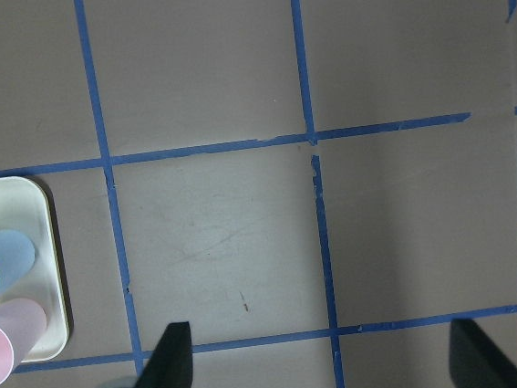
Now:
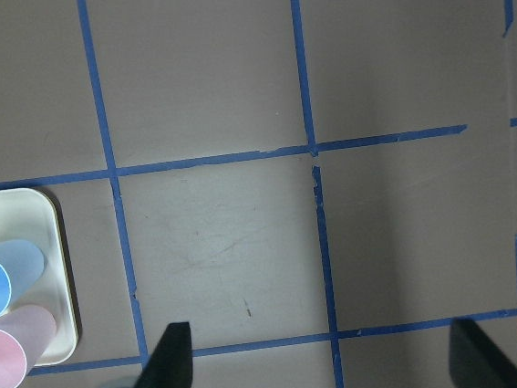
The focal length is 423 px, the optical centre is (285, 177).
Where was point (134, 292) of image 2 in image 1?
[127, 285]
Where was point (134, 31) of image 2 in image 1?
[129, 16]
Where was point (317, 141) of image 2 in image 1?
[316, 129]
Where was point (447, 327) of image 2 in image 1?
[448, 324]
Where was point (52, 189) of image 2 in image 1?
[44, 178]
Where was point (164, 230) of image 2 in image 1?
[159, 221]
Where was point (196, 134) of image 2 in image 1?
[192, 122]
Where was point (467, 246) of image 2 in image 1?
[471, 238]
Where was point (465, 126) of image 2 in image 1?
[468, 114]
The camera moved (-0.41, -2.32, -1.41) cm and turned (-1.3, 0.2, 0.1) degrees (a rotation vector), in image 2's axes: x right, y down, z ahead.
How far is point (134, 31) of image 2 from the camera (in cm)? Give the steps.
Same point in image 1: (129, 16)
Lens distortion: small
Corrected for the turn = (129, 16) rotated by (1.3, -0.2, -0.1) degrees = (126, 5)
Parallax in y = 5 - 31 = -26 px
Pixels from centre = 5 - 177 = -172 px
Depth = (focal length * move down - pixels from centre * move ahead) / parallax = (423 * (-2.32) - (-172) * (-1.41)) / (-26) = (-981.36 - 242.52) / (-26) = -1223.88 / (-26) = 47.1 cm
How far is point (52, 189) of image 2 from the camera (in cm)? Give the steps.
Same point in image 1: (44, 178)
Lens distortion: small
Corrected for the turn = (44, 178) rotated by (1.3, -0.2, -0.1) degrees = (42, 169)
Parallax in y = 169 - 189 = -20 px
Pixels from centre = 169 - 177 = -8 px
Depth = (focal length * move down - pixels from centre * move ahead) / parallax = (423 * (-2.32) - (-8) * (-1.41)) / (-20) = (-981.36 - 11.28) / (-20) = -992.64 / (-20) = 49.6 cm
